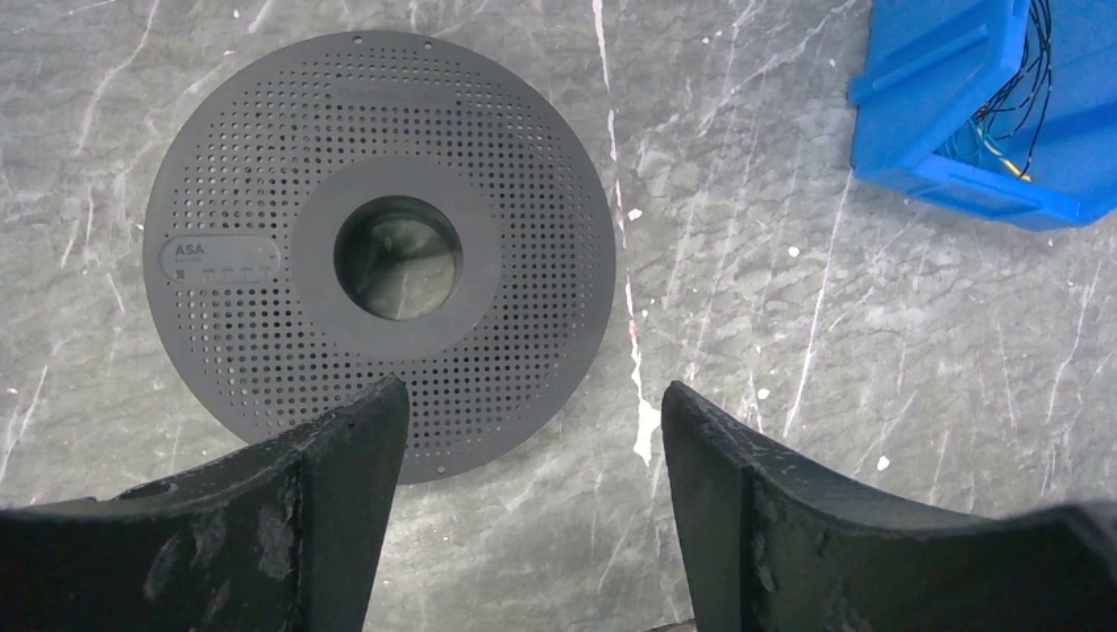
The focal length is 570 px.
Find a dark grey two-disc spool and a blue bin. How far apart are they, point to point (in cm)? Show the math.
Dark grey two-disc spool: at (374, 128), depth ≈ 24.6 cm
Blue bin: at (943, 42), depth ≈ 30.7 cm
Offset across the image ≈ 29.8 cm
Depth offset = 30.7 − 24.6 = 6.1 cm
Total distance = √(offset across the image² + depth offset²) = √(29.8² + 6.1²) = 30.4 cm
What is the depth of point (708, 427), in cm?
10.7
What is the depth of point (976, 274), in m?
0.408
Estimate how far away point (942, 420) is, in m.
0.400
